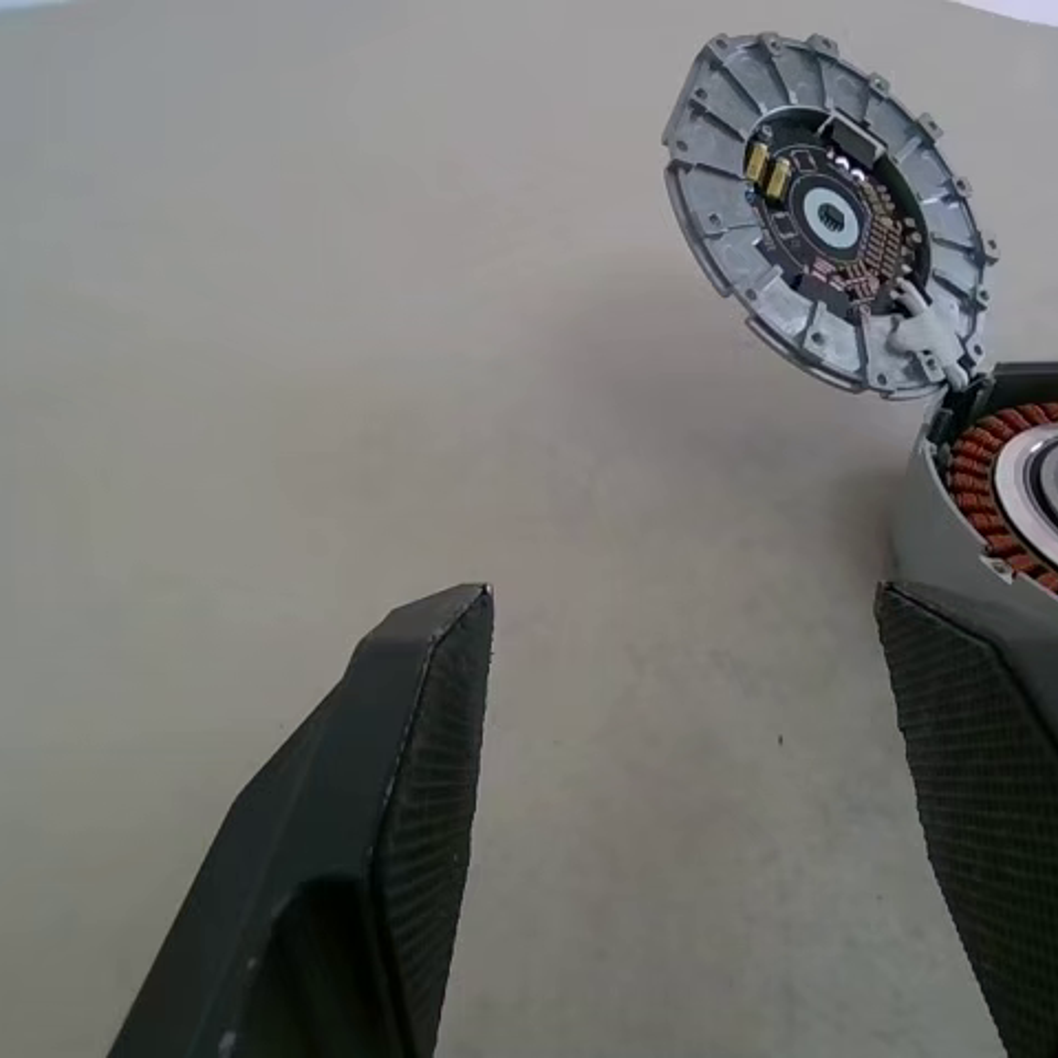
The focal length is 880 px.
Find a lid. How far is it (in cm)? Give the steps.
Position in the image: (821, 203)
Opposite edges: (682, 96), (980, 335)
Size in the image = √((980 - 682)² + (335 - 96)²) = 382 px
Actual size ≈ 8.5 cm
Depth = focal length · actual size / size in the image = 880 · 8.5 / 382 = 19.6 cm
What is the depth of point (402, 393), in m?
0.228
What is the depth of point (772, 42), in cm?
19.4
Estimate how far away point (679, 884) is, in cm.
13.8
